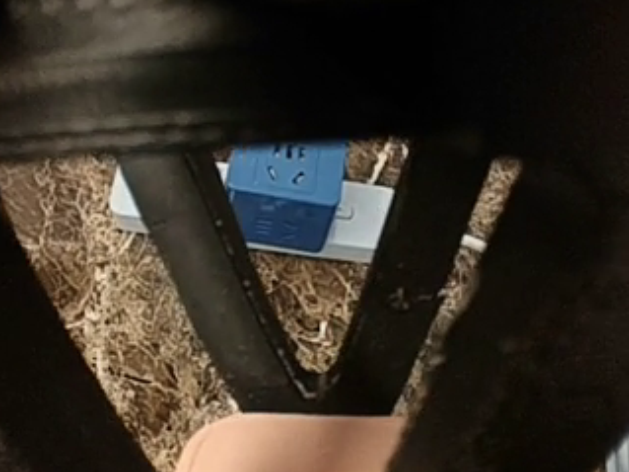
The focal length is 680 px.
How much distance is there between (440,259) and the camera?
0.304 feet

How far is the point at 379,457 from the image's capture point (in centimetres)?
7.8

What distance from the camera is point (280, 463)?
7.8 cm

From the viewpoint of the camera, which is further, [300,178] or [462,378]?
[300,178]

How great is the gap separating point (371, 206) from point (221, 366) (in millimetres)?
318

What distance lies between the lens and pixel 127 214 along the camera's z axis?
38.4 cm

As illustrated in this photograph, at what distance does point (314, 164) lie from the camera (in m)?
0.346

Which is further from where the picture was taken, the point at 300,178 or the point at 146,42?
the point at 300,178

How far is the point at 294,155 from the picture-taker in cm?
34.5

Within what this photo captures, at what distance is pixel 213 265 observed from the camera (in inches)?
3.68

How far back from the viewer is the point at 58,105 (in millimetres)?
33

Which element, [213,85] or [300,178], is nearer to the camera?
[213,85]

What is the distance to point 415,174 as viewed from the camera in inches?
3.54

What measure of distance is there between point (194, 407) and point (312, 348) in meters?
0.078

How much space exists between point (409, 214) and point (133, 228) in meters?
0.329

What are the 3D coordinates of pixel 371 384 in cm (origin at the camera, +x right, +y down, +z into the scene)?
(0.8, 2.2, 9.8)

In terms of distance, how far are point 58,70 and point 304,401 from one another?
0.248 feet

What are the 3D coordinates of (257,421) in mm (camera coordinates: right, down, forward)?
(-7, 24, 85)

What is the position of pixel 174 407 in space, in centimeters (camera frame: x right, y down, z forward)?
(-7.9, 9.6, 36.7)

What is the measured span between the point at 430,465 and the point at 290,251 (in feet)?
1.171
